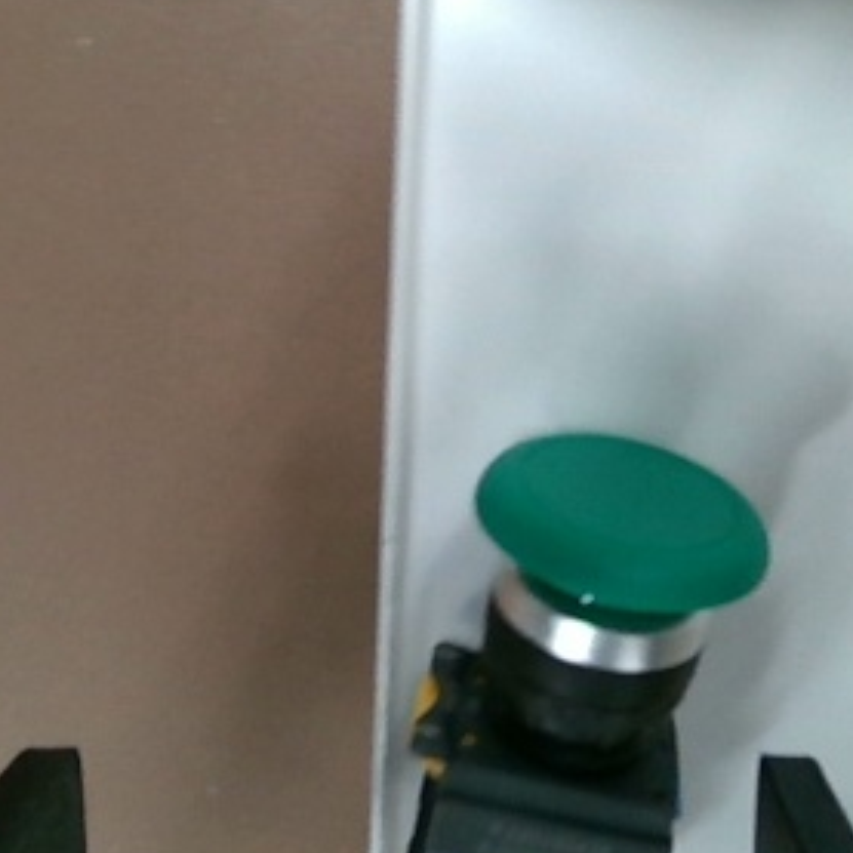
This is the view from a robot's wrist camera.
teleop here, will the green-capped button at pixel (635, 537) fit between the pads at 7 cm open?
Yes
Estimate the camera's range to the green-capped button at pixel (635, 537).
About 6.0 in from the camera.
